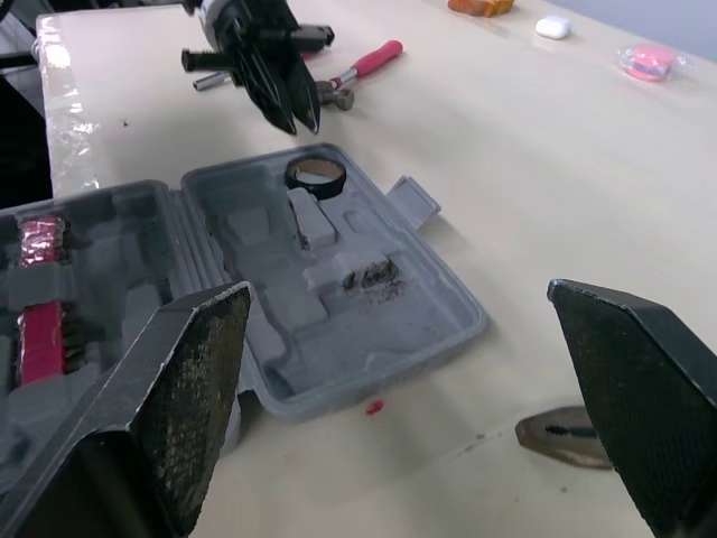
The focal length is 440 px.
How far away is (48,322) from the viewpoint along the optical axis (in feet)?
0.719

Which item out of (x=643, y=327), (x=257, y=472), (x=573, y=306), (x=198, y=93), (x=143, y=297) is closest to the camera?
(x=643, y=327)

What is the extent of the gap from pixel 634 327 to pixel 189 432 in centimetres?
7.2

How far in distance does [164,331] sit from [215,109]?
0.404 meters

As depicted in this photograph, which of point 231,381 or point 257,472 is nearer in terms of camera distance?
point 231,381

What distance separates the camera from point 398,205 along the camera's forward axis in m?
0.293

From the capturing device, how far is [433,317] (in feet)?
0.787

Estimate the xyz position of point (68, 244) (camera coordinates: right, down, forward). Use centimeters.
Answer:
(-17.9, -1.2, 27.1)

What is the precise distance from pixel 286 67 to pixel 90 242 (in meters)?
0.179

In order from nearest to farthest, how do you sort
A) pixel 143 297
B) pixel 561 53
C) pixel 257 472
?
1. pixel 257 472
2. pixel 143 297
3. pixel 561 53

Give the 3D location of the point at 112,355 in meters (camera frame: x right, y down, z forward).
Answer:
(-0.120, 0.044, 0.214)

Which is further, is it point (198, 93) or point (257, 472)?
point (198, 93)

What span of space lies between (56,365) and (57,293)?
0.164ft

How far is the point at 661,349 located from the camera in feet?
0.214

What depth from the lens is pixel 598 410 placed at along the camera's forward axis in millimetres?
82

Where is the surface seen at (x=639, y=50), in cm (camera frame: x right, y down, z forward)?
(33.5, -25.6, 52.8)

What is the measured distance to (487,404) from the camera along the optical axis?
0.214 metres

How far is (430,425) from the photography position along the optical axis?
8.10 inches

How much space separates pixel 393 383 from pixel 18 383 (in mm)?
171

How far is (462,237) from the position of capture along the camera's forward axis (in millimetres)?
300

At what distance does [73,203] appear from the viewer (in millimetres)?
279

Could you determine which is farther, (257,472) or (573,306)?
(257,472)

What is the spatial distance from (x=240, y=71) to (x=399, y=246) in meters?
0.176
